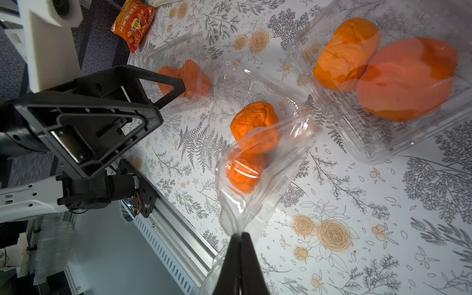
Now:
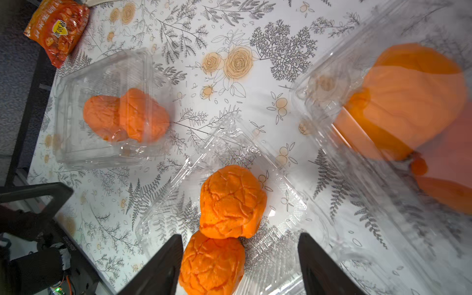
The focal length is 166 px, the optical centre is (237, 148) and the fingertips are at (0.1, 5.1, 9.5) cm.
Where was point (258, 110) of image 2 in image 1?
[270, 72]
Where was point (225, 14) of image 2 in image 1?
[252, 7]
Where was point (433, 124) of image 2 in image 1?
[357, 59]
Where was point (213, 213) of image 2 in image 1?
[242, 131]
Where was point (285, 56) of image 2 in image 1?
[290, 33]
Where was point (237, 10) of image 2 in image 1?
[260, 3]
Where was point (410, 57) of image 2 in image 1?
[349, 24]
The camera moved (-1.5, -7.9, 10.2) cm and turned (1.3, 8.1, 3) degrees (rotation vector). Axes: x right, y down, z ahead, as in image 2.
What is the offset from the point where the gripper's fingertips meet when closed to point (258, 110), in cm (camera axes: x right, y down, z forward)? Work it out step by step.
Same point in image 1: (270, 72)
Lens distortion: small, but non-square pixels can throw off triangulation
Depth by eye ≈ 19.9 cm
Right of the camera ≈ 2.5 cm
Down from the camera ≈ -4.2 cm
From the fingertips = (right, down, depth) - fingertips = (2.5, -4.2, 19.9) - (0.1, 5.1, 9.5) = (2.4, -9.3, 10.4) cm
Is that point where the fingertips would close? no
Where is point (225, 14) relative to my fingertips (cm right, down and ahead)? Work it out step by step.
Same point in image 1: (252, 7)
Lens distortion: small
Without the rotation = (252, 7) rotated by (-1.3, -8.1, -3) degrees = (221, 13)
Shift in x = 221 - 225 = -4 px, too small to triangulate
Depth by eye ≈ 22.6 cm
Right of the camera ≈ -1.7 cm
Down from the camera ≈ -17.2 cm
From the fingertips = (right, down, depth) - fingertips = (-1.7, -17.2, 22.6) - (0.1, 5.1, 9.5) = (-1.8, -22.3, 13.1) cm
Is that point where the fingertips would close? no
